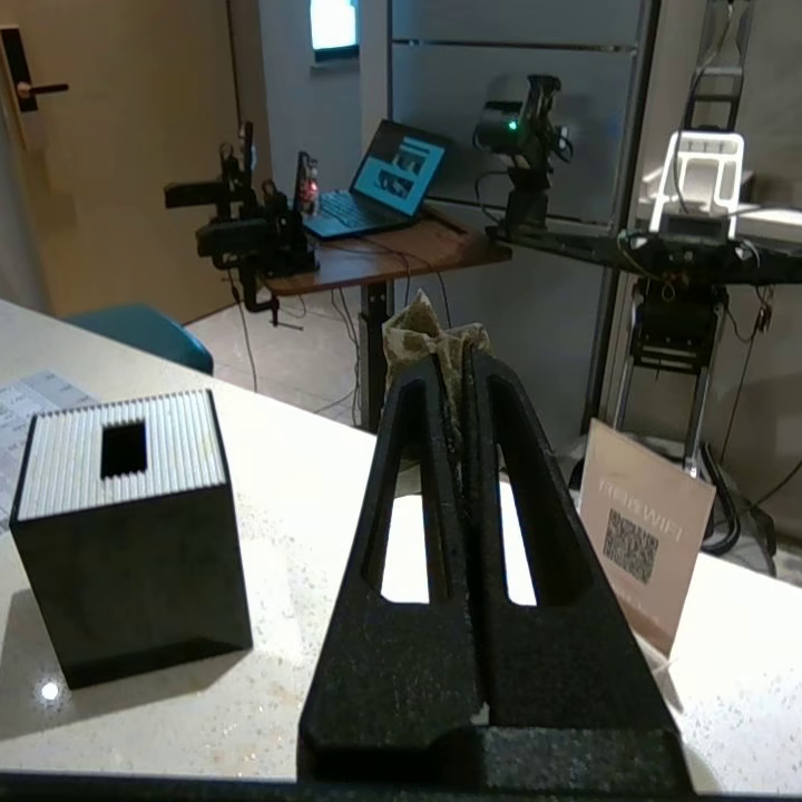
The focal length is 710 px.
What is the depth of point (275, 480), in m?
0.720
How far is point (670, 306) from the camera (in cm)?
126.7
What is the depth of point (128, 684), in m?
0.512
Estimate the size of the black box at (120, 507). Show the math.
Real size ≈ 19.8 cm
Opposite edges: (103, 406), (149, 670)
Apparent size = √((149 − 103)² + (670 − 406)²) = 268 px
